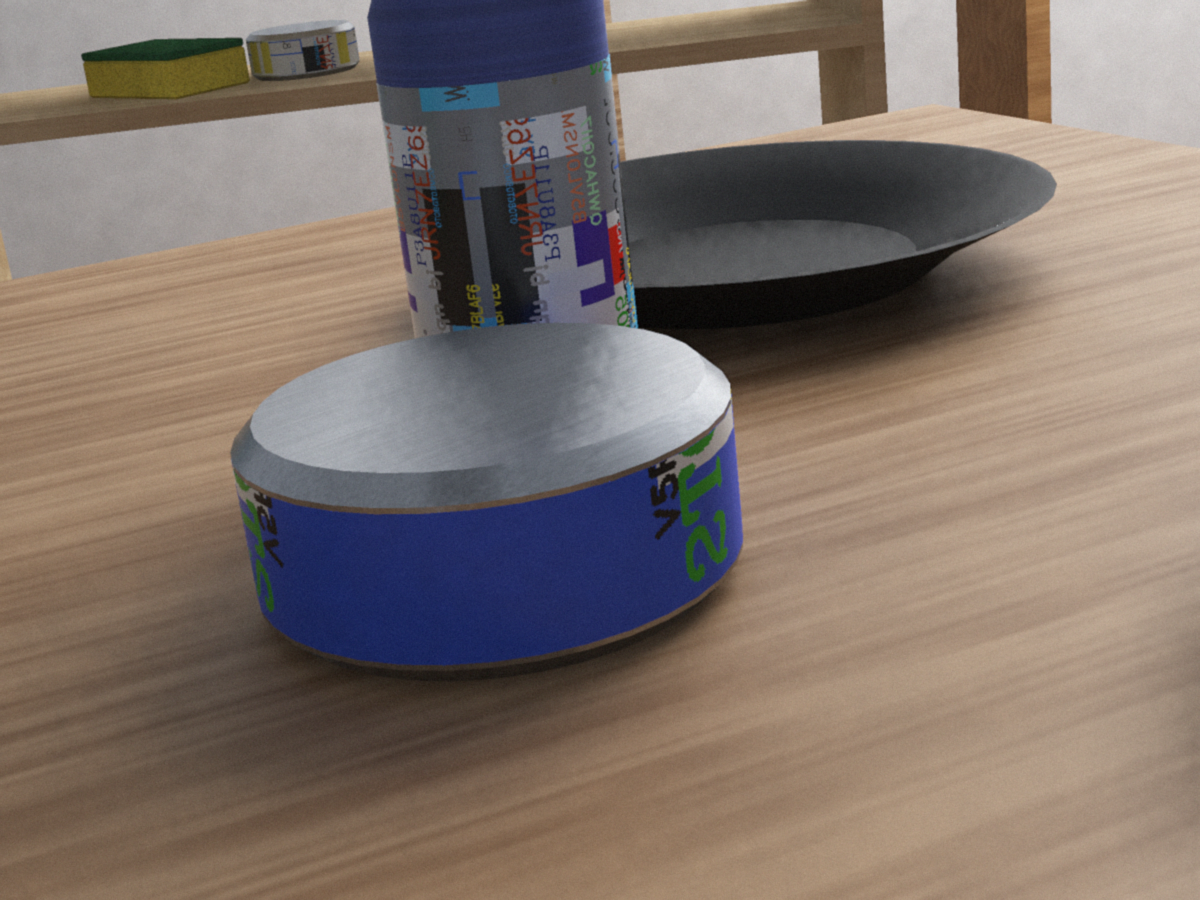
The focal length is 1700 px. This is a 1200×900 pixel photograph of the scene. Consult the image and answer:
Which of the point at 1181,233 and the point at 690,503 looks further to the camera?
the point at 1181,233

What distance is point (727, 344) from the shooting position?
41.6 cm

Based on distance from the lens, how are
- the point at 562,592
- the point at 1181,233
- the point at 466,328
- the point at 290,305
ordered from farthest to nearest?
the point at 290,305
the point at 1181,233
the point at 466,328
the point at 562,592

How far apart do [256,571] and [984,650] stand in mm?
118

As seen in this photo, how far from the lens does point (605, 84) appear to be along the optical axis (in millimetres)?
342

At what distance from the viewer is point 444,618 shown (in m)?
0.26

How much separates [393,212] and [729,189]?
14.0 centimetres

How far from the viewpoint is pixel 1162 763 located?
8.70 inches

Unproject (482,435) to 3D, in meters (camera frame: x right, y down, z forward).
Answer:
(-0.018, -0.002, 0.265)

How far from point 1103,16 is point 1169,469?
277.9 centimetres

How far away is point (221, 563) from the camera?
1.047 feet

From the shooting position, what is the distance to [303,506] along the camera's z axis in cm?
25.8

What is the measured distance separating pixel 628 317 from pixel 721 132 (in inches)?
103.02

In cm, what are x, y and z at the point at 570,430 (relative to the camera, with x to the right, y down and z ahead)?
(-0.5, -0.3, 26.3)

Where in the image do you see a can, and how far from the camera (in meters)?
(490, 499), 0.249 meters

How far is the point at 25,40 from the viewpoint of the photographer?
9.184 ft

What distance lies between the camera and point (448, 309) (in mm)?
346

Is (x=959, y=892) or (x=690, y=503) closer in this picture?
(x=959, y=892)
